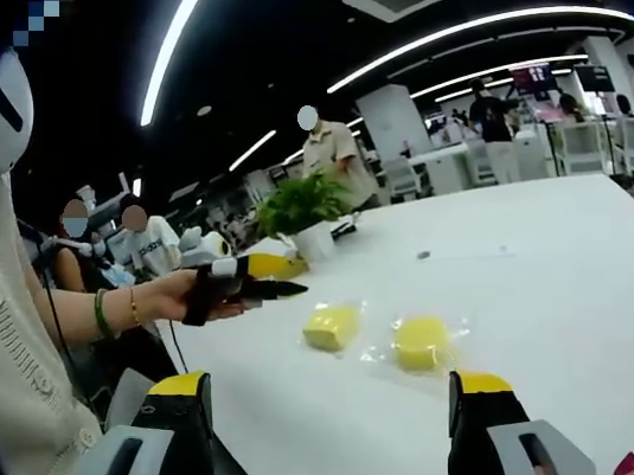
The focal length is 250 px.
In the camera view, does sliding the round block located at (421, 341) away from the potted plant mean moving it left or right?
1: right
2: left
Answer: 1
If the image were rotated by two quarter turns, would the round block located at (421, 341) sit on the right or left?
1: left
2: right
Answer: 1
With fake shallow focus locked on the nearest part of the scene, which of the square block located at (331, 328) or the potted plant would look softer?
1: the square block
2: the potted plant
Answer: 2
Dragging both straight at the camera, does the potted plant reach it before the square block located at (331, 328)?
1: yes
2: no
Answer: 2
